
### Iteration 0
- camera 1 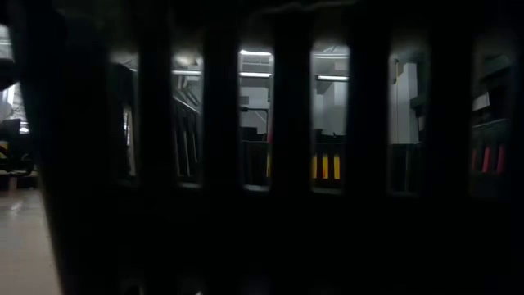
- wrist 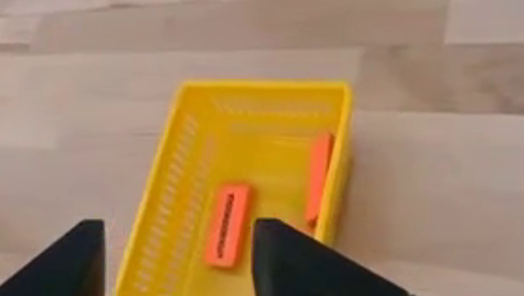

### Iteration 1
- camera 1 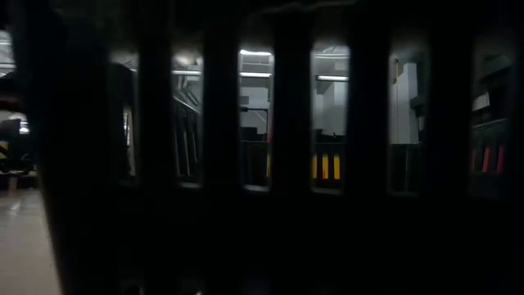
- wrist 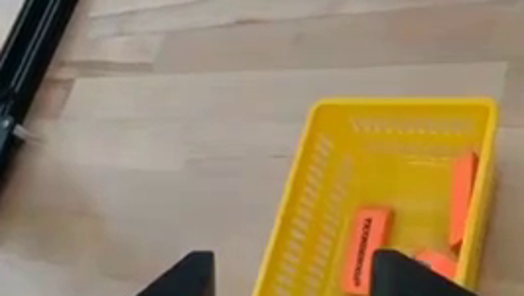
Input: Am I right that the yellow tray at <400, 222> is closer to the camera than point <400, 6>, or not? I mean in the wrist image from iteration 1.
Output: yes
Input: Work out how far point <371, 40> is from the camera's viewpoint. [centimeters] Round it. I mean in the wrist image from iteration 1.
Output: 48 centimeters
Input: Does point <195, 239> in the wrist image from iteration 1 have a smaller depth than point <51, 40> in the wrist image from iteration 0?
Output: yes
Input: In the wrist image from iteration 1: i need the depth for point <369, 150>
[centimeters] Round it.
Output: 42 centimeters
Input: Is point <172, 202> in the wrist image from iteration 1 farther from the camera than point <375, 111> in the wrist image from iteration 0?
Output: yes
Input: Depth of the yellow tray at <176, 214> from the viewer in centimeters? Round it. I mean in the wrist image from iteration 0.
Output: 39 centimeters
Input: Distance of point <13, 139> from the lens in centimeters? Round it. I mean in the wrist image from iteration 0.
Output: 51 centimeters
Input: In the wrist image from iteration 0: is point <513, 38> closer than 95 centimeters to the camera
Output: yes
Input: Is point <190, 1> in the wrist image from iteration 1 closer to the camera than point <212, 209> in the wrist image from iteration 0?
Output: no
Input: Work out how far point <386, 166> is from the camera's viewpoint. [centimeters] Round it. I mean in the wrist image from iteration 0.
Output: 39 centimeters
